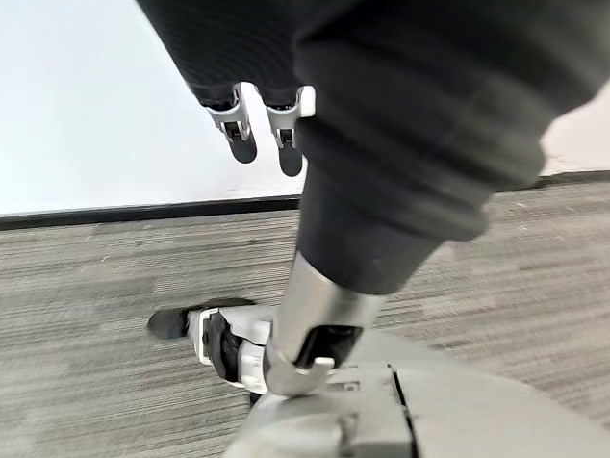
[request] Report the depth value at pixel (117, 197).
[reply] 0.575 m
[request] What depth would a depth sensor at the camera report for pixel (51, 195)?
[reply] 0.539 m
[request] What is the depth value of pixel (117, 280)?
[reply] 0.579 m
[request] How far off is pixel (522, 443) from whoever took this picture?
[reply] 0.079 m
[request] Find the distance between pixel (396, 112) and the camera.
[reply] 0.050 m
